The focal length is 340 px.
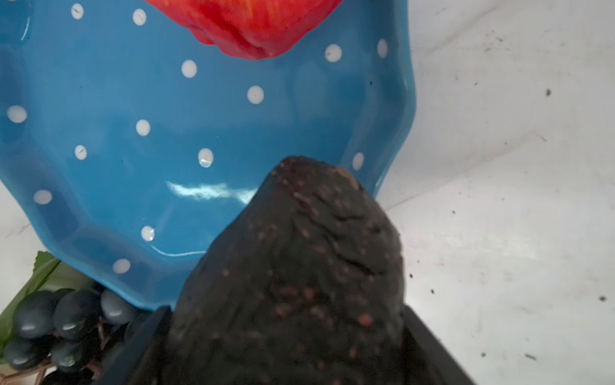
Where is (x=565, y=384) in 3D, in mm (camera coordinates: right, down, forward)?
(109, 74, 167)

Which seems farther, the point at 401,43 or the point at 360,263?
the point at 401,43

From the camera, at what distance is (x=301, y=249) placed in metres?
0.071

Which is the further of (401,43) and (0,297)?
(0,297)

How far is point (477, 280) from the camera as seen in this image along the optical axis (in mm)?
160

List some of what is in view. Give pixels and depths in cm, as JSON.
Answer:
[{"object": "fruit bowl", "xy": [102, 99], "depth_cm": 15.0}, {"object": "avocado", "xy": [296, 266], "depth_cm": 7.1}]

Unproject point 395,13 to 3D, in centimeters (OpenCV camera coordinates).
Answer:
(3.1, -5.9, 11.4)

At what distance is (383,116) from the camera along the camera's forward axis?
130mm

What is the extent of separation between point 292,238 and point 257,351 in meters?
0.020

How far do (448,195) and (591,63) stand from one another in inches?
2.76

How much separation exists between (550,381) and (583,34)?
0.442 feet

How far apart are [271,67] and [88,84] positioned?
0.293 ft

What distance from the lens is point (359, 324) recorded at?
0.072 meters

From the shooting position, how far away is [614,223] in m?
0.148

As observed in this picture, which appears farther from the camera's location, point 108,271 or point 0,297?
point 0,297

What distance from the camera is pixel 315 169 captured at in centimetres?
8.0

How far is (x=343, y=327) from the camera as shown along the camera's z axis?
71mm

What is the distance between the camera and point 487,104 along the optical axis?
141mm
